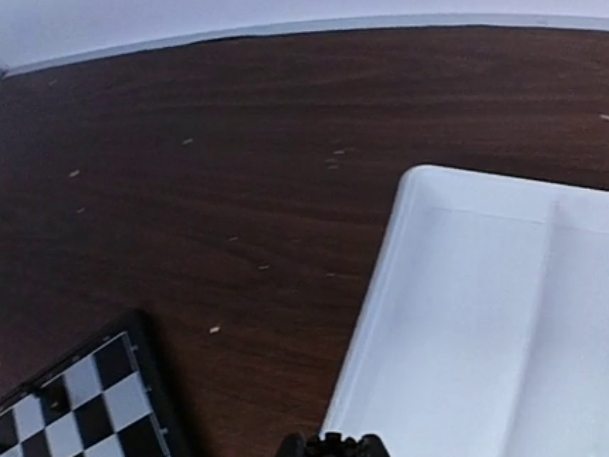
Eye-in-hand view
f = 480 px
1. Point x=295, y=193: more than 86 centimetres from the lens or not? Write 1 for yes and 0 for no.
0
2. I want to know how far point x=83, y=347 is from the camera. Round it. Write numbers in words.
Thirty-two centimetres.
3. Could you check which is nearer to the camera, point x=88, y=50 or point x=467, y=294?
Point x=467, y=294.
4. In this picture, how far from the camera is point x=435, y=179? Round it. Write numbers in words.
Twenty-seven centimetres.
5. Please tell me the depth of point x=121, y=261 as seen from the camera. Round it. Write numbers in words.
Thirty-seven centimetres.
